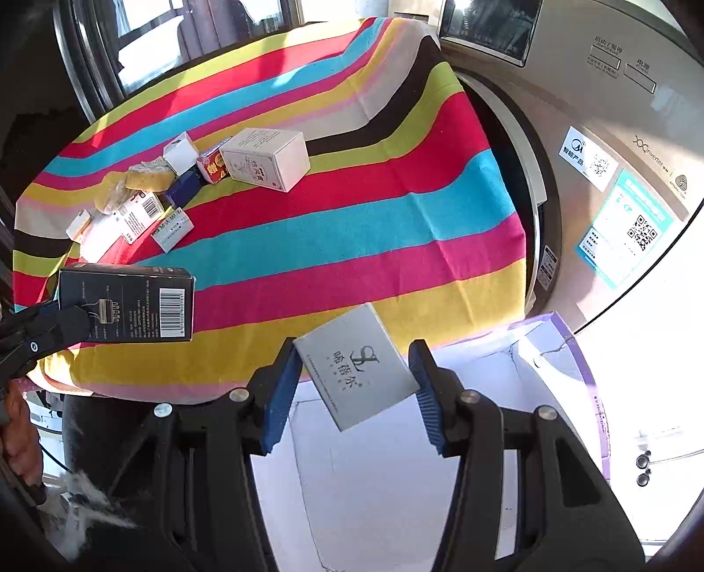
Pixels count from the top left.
Range to pixel (514, 337)?
[1] 12.8 cm
[2] 25.2 cm
-> 2
depth of pixel (569, 193)
[1] 20.1 cm
[2] 12.2 cm
-> 1
Could you figure out which of pixel (516, 273) and pixel (467, 67) is farther away?
[1] pixel (467, 67)
[2] pixel (516, 273)
-> 1
